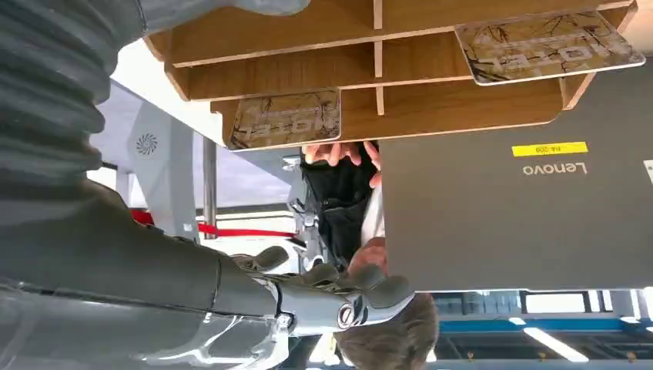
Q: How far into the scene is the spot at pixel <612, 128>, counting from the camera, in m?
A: 0.349 m
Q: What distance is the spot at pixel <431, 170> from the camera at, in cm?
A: 36.7 cm
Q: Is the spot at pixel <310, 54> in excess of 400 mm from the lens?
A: no
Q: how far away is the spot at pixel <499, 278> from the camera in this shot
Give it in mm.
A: 320 mm
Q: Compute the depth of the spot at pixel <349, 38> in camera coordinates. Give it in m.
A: 0.145 m
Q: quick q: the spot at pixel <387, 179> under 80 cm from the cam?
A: yes
